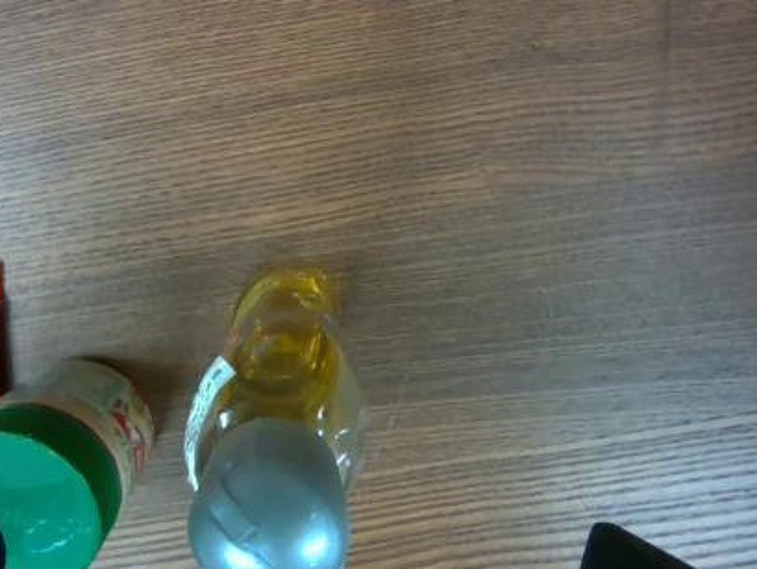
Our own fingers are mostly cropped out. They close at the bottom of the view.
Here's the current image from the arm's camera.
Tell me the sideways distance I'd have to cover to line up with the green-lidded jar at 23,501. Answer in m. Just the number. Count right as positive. -0.091
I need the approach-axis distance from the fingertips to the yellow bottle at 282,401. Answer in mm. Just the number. 48
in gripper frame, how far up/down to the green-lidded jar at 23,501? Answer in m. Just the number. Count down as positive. 0.064
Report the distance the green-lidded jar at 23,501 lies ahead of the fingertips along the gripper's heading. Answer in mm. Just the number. 87
